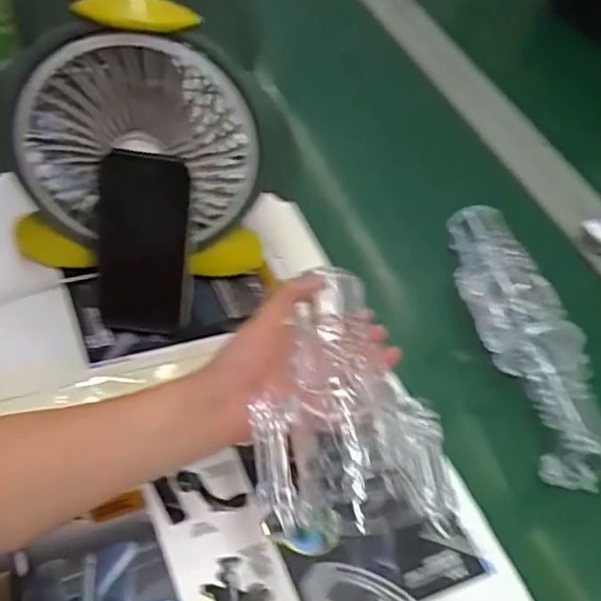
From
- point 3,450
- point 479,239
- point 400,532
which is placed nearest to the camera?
point 3,450

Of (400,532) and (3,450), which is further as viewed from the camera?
(400,532)

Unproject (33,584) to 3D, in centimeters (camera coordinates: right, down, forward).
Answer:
(-18.1, 19.2, 41.1)

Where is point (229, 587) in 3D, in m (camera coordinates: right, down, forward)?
(-0.050, 0.202, 0.434)

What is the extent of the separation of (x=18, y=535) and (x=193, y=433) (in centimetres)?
13.7

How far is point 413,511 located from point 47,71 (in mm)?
396

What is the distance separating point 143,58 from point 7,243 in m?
0.221

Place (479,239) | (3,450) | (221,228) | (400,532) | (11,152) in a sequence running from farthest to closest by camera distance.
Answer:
1. (479,239)
2. (221,228)
3. (11,152)
4. (400,532)
5. (3,450)

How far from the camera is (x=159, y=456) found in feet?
1.381

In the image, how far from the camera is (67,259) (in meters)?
0.604

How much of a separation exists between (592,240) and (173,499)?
0.550m

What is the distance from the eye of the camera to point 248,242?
62.4 cm

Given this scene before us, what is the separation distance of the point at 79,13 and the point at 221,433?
0.304 metres

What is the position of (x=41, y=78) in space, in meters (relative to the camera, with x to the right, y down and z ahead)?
(-0.188, -0.157, 0.484)

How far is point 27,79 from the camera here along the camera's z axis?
49.2 centimetres

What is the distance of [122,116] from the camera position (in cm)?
52.0

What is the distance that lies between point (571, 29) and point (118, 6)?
42.31 inches

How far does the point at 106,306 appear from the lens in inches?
24.46

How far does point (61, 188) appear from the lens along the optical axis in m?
0.566

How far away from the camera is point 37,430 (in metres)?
0.418

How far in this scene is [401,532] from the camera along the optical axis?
474 mm

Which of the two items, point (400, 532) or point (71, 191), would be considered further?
point (71, 191)

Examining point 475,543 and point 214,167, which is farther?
point 214,167
